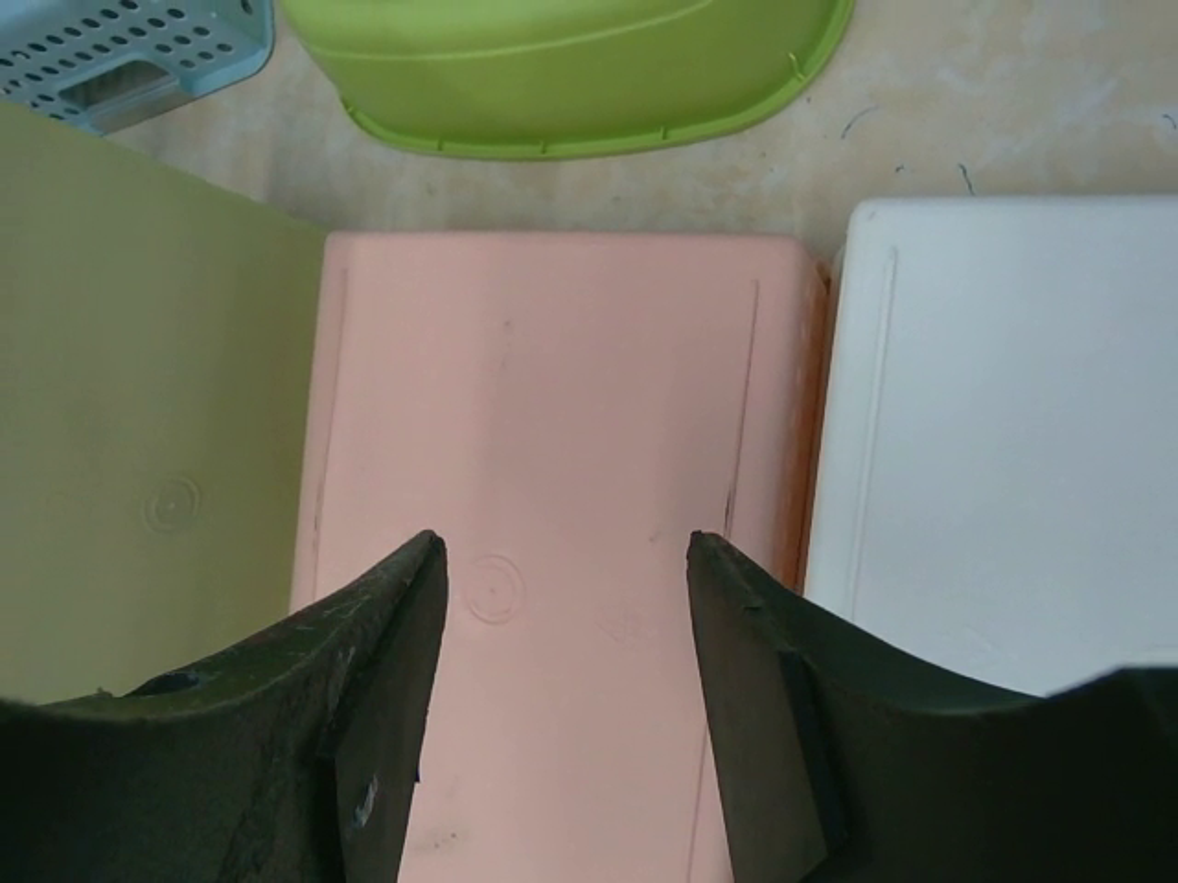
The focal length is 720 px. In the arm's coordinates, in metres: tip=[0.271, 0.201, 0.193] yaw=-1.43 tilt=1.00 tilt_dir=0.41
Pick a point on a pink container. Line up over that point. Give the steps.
Pink container: at (571, 403)
Where the gripper would land: (686, 529)
Error right in the picture: about -0.040 m
Error up in the picture: about 0.043 m
Picture right, in the arm's axes = (cos(yaw), sin(yaw)) = (cos(-1.43), sin(-1.43)) = (0.140, -0.990)
Picture up, in the arm's axes = (-sin(yaw), cos(yaw)) = (0.990, 0.140)
Move = error right * picture right + error up * picture up = -0.040 * (0.140, -0.990) + 0.043 * (0.990, 0.140) = (0.037, 0.046) m
New position = tip + move = (0.271, 0.201) + (0.037, 0.046) = (0.308, 0.247) m
Length of the move = sqrt(0.037^2 + 0.046^2) = 0.059 m
Lined up before the move (within 0.02 m)? 0.059 >= 0.02, so no
